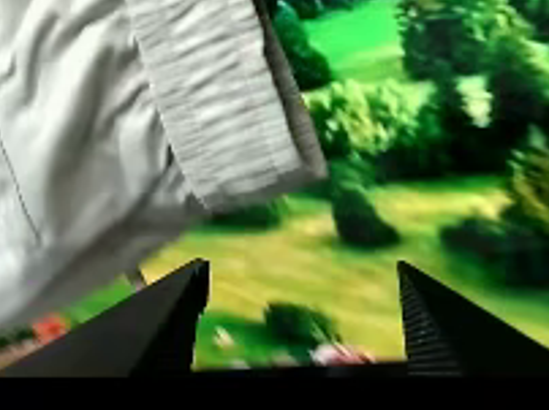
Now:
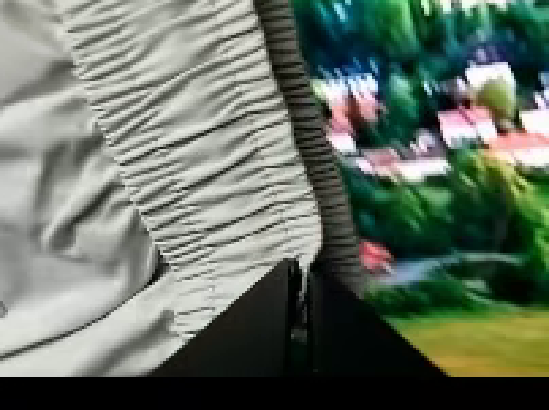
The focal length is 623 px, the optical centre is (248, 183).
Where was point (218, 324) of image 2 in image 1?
on the gripper
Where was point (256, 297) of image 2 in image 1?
on the gripper
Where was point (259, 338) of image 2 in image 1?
on the gripper
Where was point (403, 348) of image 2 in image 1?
on the gripper
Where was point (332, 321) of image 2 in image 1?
on the gripper
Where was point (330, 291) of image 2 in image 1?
on the gripper
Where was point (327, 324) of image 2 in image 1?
on the gripper
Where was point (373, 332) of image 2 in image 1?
on the gripper
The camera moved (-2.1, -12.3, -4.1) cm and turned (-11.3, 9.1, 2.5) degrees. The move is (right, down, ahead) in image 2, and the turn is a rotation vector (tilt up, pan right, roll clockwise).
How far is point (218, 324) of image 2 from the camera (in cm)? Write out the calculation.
Same point in image 1: it moves with the camera, so can't triangulate
Estimated depth ≈ 12.2 cm
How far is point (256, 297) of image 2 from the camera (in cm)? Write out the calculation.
Same point in image 1: it moves with the camera, so can't triangulate
Estimated depth ≈ 13.7 cm
